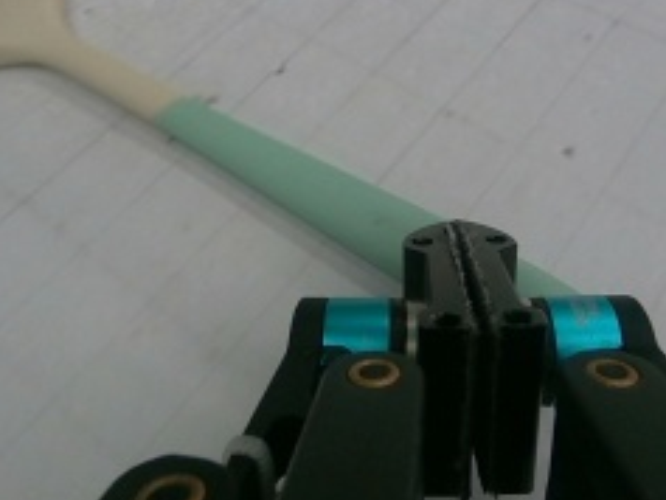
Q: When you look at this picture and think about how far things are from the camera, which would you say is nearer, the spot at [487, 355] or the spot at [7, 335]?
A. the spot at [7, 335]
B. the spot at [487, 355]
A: B. the spot at [487, 355]
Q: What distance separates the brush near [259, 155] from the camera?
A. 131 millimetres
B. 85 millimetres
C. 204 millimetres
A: A. 131 millimetres
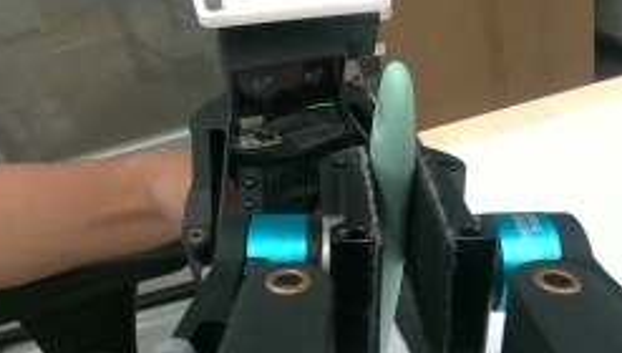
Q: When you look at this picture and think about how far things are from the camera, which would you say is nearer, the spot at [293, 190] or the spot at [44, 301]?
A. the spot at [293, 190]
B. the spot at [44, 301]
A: A. the spot at [293, 190]
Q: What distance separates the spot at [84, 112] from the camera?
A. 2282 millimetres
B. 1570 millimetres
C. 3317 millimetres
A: A. 2282 millimetres
